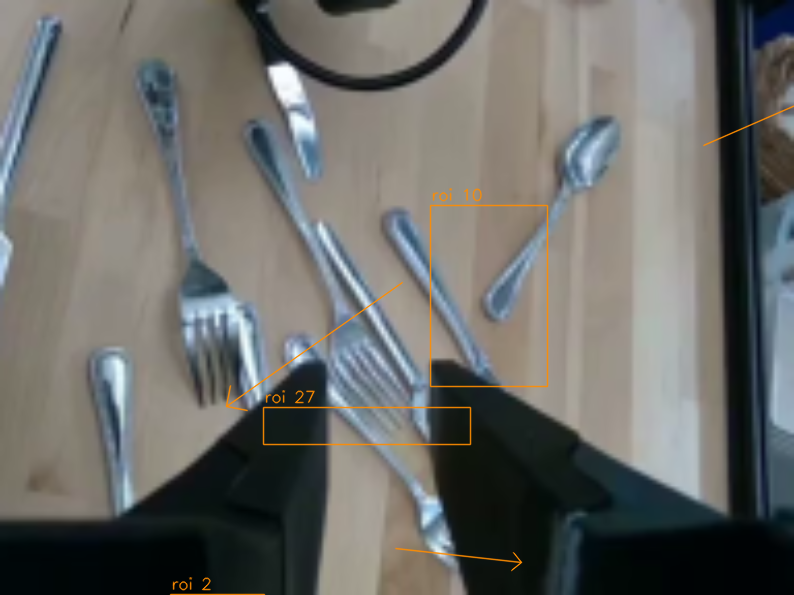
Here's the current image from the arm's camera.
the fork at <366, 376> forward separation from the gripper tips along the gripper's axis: 228 millimetres
